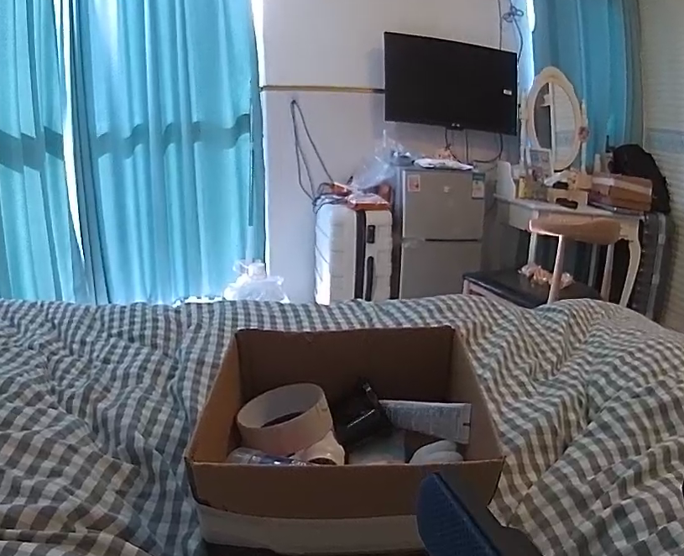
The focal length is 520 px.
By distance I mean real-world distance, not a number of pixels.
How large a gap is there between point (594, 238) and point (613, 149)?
144.7 cm

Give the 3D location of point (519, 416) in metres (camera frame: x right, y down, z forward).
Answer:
(0.195, 0.139, 0.517)

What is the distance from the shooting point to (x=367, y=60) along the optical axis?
235.0cm

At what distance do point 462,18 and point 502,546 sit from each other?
2.751m

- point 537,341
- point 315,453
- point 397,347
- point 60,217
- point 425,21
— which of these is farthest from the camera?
point 425,21

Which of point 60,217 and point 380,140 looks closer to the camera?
point 60,217

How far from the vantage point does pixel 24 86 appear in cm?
154.0

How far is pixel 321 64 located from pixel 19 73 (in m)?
1.355

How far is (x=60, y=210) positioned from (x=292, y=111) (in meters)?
1.173

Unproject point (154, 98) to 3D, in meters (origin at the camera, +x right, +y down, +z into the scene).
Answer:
(-0.852, -0.880, 2.264)

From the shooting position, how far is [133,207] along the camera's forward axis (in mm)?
2361

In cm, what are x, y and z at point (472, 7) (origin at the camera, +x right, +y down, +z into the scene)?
(75.9, -138.6, 237.9)

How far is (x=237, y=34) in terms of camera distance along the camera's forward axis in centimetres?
229.7

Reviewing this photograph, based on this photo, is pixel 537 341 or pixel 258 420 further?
pixel 537 341

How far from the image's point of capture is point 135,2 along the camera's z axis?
83.50 inches

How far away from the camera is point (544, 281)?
1.911 metres

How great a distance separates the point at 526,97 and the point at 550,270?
0.922 metres

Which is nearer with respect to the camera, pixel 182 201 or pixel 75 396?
pixel 75 396

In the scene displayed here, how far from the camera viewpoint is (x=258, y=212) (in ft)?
8.214

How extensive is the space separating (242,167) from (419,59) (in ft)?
3.375

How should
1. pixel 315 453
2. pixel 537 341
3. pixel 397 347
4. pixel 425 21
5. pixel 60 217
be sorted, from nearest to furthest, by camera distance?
pixel 315 453 < pixel 397 347 < pixel 537 341 < pixel 60 217 < pixel 425 21

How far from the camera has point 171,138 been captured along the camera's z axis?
2.336 m

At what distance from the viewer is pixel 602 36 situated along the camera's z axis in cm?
252.4
